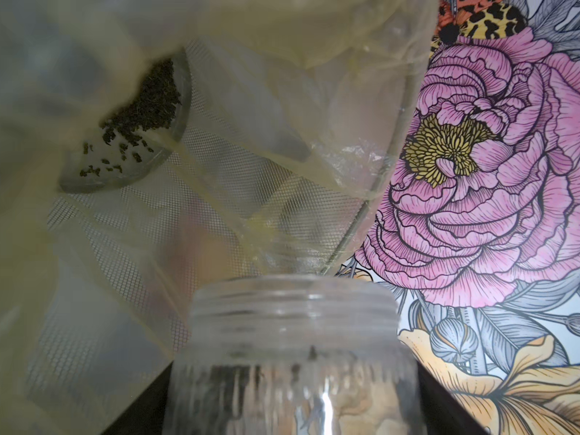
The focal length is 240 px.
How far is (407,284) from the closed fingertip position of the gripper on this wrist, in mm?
282

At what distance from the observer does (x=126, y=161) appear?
0.32m

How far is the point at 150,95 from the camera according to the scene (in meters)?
0.30

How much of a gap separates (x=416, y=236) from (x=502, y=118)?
0.554ft

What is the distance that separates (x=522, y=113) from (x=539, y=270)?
0.574 feet

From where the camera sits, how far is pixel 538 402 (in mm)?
259

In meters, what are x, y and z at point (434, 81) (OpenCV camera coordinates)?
(0.198, -0.174, 0.336)

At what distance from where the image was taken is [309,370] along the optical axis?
2.40 inches

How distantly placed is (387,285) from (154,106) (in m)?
0.38

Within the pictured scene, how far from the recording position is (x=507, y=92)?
0.986 ft

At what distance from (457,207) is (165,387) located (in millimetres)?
353

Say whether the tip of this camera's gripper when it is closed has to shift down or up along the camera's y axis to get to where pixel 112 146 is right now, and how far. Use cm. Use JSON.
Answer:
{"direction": "up", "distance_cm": 13.3}

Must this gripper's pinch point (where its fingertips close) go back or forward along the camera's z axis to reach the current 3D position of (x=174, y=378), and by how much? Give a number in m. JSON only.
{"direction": "back", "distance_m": 0.024}

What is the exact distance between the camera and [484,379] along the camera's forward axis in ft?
0.92

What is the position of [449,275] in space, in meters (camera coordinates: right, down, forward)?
(0.206, 0.070, 0.307)

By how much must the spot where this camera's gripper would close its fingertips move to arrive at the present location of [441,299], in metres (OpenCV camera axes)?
(0.194, 0.045, 0.214)

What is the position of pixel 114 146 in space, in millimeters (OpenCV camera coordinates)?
(-212, -79, 304)

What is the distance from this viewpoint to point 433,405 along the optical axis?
0.06m

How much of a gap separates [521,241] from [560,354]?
4.71 inches

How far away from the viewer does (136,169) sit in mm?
328

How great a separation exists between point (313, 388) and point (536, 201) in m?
0.36

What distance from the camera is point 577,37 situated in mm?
279
